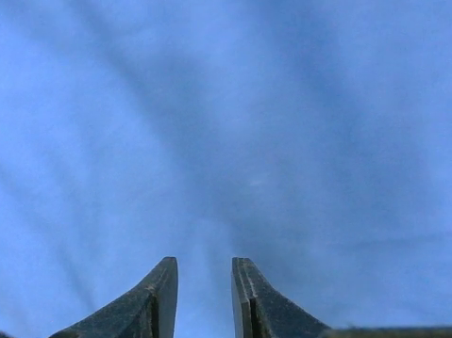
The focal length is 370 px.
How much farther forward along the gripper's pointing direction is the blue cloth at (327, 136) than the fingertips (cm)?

Close to 4.9 centimetres.

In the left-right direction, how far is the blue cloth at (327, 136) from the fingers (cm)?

Around 5.4 centimetres to the right.

